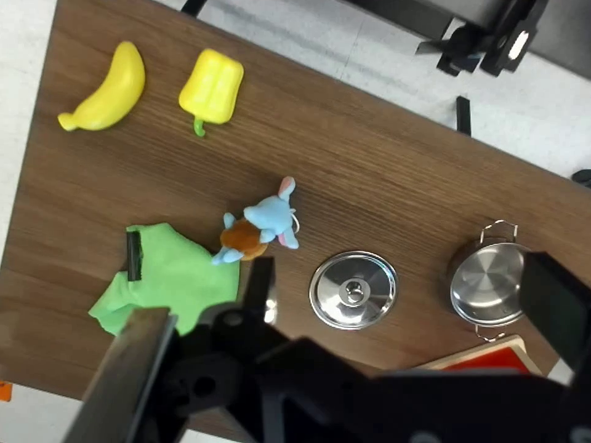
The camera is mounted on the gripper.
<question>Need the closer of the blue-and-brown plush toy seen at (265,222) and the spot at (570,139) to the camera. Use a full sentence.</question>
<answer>Between the blue-and-brown plush toy seen at (265,222) and the spot at (570,139), the one that comes first in depth is the blue-and-brown plush toy seen at (265,222).</answer>
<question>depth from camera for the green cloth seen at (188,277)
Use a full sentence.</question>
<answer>The camera is separated from the green cloth seen at (188,277) by 46.2 centimeters.</answer>
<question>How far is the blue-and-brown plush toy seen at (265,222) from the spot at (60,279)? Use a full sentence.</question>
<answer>In the real scene, the blue-and-brown plush toy seen at (265,222) and the spot at (60,279) are separated by 24.6 centimeters, point to point.</answer>
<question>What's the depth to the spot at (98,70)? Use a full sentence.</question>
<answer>The spot at (98,70) is at a depth of 44.3 centimeters.</answer>
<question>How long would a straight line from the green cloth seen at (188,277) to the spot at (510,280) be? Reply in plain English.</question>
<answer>Straight-line distance, the green cloth seen at (188,277) to the spot at (510,280): 34.3 centimeters.</answer>
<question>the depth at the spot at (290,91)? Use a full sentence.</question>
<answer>The distance between the camera and the spot at (290,91) comes out to 44.1 centimeters.</answer>
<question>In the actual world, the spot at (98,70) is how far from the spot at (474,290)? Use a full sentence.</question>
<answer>A string stretched from the spot at (98,70) to the spot at (474,290) would measure 44.3 centimeters.</answer>
